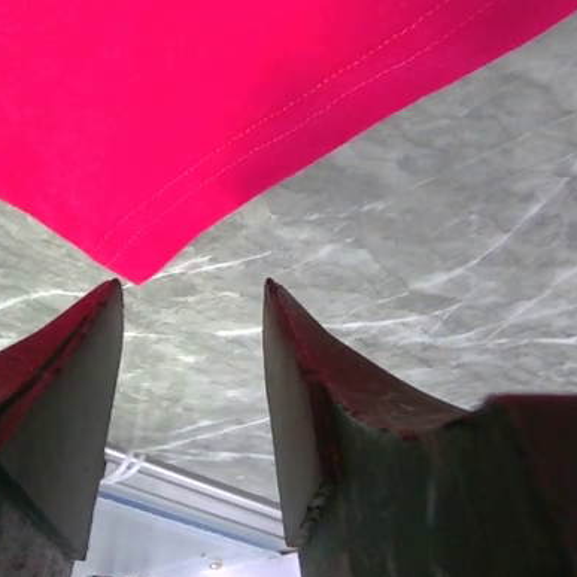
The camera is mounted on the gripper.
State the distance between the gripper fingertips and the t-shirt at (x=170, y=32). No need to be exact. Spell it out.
Seven centimetres.

